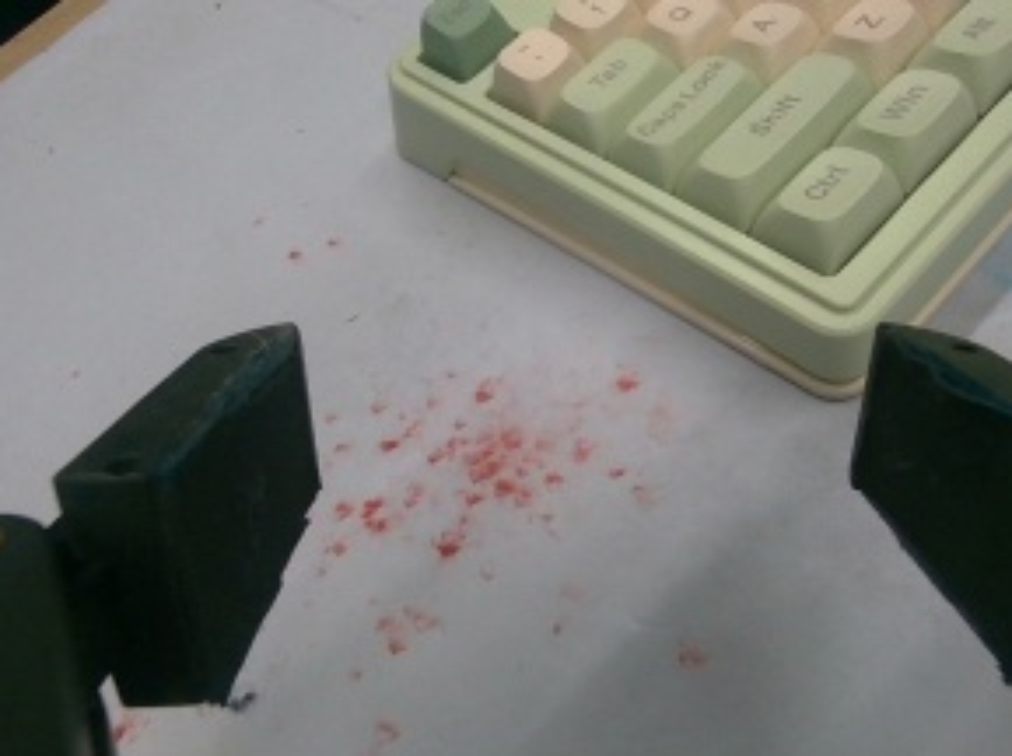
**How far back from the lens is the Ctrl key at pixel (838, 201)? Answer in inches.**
5.2 inches

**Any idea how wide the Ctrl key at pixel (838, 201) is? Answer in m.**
0.023 meters

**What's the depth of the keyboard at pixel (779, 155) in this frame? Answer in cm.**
14.2 centimeters

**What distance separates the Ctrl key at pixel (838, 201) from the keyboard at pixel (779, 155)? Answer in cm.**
1.6 centimeters

